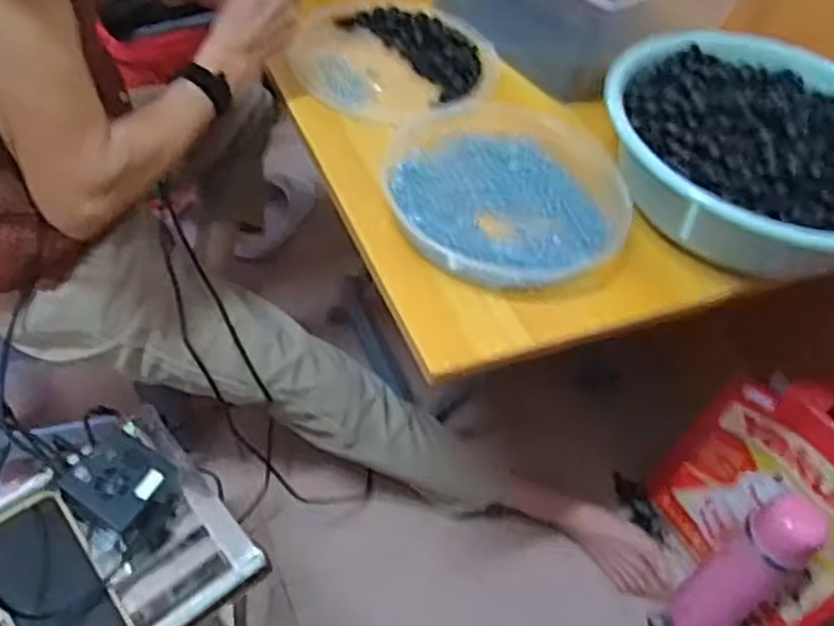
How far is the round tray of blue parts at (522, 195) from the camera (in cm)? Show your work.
Opposite edges: (385, 197), (630, 197)
Actual size ≈ 23.6 cm
Apparent size = 630 - 385 = 245 px
Focal length ≈ 800 px
Distance from the camera = focal length * actual size / apparent size = 800 * 23.6 / 245 = 77.1 cm
